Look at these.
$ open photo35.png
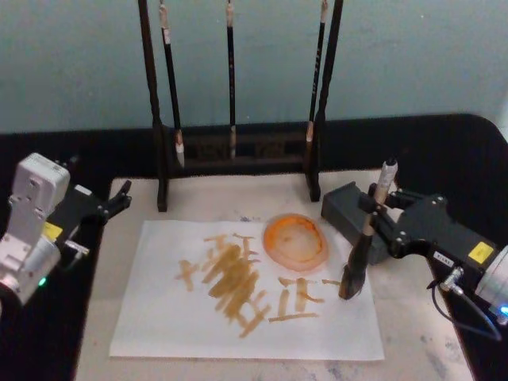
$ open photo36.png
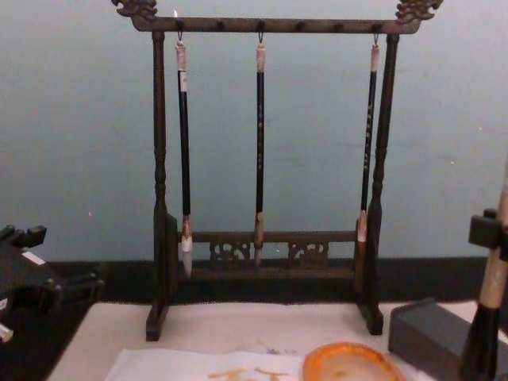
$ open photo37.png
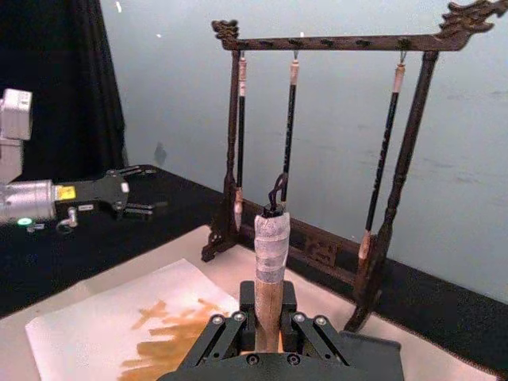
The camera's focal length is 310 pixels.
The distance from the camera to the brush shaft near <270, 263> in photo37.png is 126 mm.
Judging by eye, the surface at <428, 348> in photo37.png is 374 mm from the camera.
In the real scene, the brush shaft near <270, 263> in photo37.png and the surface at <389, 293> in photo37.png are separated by 412 mm, point to point.
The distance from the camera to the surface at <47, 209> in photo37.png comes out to 413 mm.
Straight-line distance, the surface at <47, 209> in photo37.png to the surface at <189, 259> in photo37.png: 226 mm.
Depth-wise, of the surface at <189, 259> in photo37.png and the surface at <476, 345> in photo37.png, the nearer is the surface at <476, 345> in photo37.png.
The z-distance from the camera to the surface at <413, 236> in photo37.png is 519 mm.
